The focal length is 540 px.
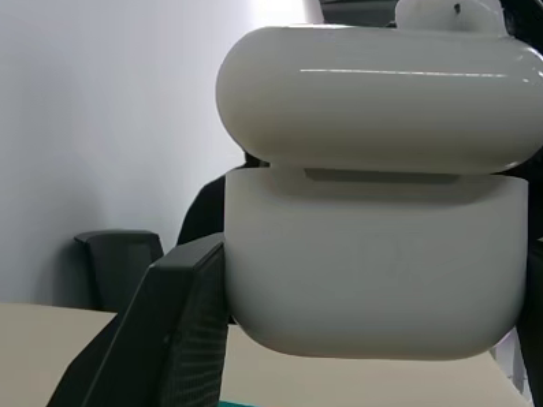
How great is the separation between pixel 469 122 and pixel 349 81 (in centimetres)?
1.7

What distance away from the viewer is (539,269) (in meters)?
0.078

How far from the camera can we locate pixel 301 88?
0.073 meters

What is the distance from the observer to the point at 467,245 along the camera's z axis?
0.081 metres

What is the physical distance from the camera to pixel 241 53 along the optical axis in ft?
0.251

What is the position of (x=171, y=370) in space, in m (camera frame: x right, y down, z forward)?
(-0.012, 0.020, 0.064)

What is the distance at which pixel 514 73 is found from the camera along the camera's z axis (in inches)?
2.77

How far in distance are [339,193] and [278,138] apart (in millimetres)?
15

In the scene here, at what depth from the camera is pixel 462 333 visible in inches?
3.17

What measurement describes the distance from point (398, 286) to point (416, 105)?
0.028 meters

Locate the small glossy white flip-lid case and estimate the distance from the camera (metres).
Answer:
(379, 211), 0.085 metres

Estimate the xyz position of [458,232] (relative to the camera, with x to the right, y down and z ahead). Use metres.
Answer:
(0.029, 0.005, 0.081)

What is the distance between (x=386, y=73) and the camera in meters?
0.072

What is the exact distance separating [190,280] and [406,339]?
0.114ft

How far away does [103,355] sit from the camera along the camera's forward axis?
67mm
